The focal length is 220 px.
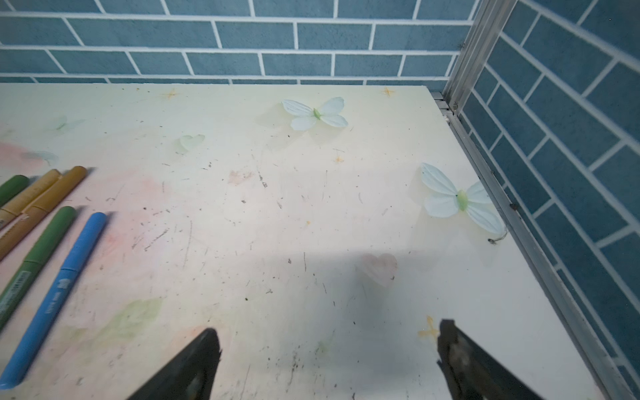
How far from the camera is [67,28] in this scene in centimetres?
34.6

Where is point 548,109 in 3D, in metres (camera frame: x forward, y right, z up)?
(0.292, 0.288, 0.123)

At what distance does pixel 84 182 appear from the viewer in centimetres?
27.1

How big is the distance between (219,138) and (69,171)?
18.0 cm

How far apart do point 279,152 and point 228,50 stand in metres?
0.214

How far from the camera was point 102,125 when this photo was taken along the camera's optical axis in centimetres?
33.2

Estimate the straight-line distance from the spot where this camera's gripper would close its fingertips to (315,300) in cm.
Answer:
11.3

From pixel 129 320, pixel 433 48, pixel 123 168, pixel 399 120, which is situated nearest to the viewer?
pixel 129 320

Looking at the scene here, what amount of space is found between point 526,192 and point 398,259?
0.237 metres

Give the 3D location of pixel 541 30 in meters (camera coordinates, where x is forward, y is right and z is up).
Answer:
(0.299, 0.285, 0.223)

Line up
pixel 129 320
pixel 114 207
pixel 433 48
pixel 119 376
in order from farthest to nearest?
1. pixel 433 48
2. pixel 114 207
3. pixel 129 320
4. pixel 119 376

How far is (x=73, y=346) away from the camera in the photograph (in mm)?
178

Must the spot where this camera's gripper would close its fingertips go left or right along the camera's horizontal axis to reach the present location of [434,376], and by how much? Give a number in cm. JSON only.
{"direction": "right", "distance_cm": 8.6}

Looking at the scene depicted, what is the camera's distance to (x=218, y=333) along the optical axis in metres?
0.187

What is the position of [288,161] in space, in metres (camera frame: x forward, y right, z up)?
(0.303, -0.049, 0.061)

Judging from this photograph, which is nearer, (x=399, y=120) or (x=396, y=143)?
(x=396, y=143)

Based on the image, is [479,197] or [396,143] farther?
[396,143]

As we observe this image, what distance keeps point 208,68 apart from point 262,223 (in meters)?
0.321

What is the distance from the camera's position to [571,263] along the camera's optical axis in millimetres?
264

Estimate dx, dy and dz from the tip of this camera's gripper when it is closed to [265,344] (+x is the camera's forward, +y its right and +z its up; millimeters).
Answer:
(89, -48, -53)

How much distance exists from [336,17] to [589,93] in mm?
334

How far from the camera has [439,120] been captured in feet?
1.215

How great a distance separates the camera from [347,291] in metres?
0.210

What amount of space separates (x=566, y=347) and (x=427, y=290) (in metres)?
0.118

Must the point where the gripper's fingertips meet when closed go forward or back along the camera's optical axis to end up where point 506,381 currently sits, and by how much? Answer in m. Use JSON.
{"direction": "back", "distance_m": 0.029}

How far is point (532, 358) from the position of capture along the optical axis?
7.27 inches

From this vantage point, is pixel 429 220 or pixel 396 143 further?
pixel 396 143
